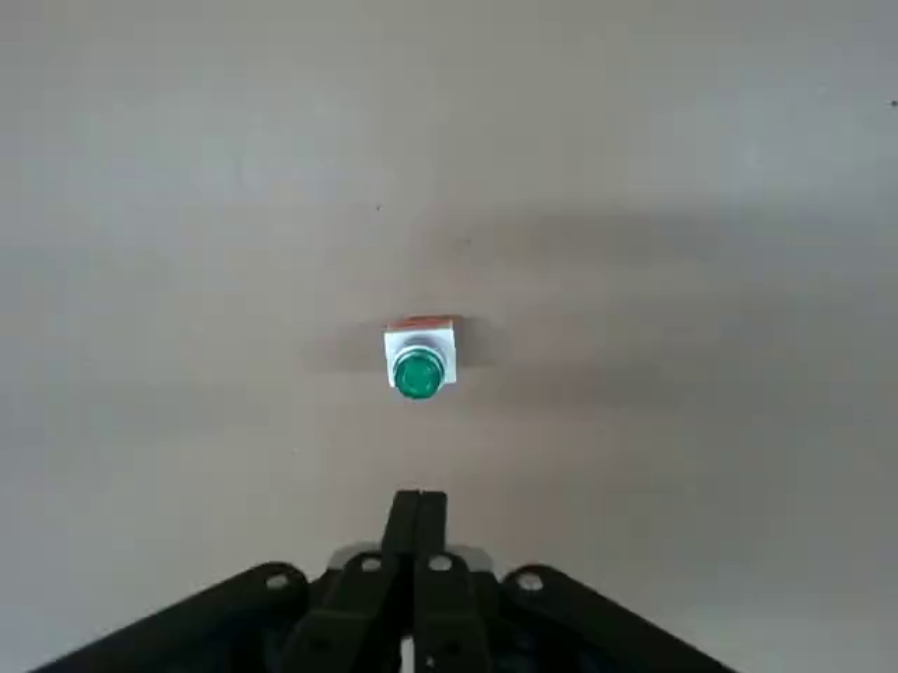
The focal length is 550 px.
For my lab report, what is the width of the green button switch near (x=418, y=372)? (Unit: inches) A rough figure will do. 1 inch
please estimate depth for the green button switch near (x=418, y=372)
(Unit: inches) A rough figure will do. 10 inches
